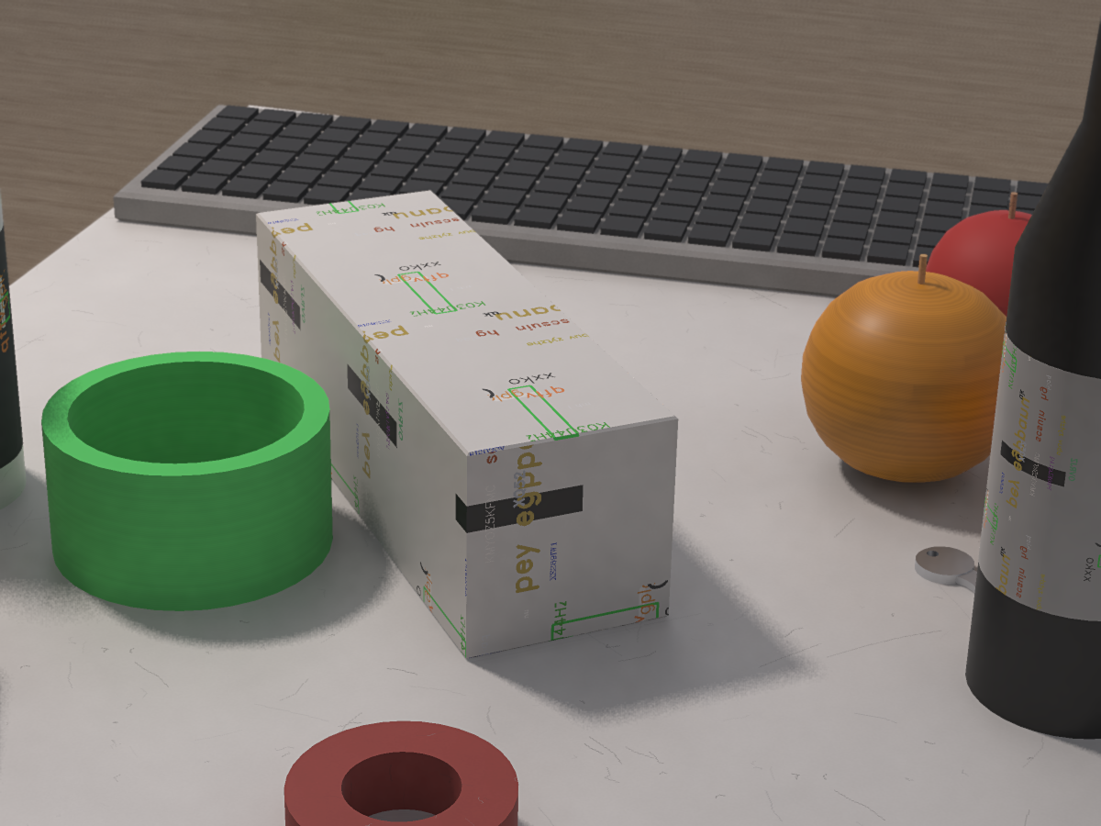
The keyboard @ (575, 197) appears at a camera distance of 102 centimeters.
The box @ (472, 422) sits 69 centimeters from the camera.
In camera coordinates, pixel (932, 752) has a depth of 66 centimeters.
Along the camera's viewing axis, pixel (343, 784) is 62 centimeters out.
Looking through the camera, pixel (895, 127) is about 309 centimeters away.
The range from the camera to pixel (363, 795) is 63 centimeters.
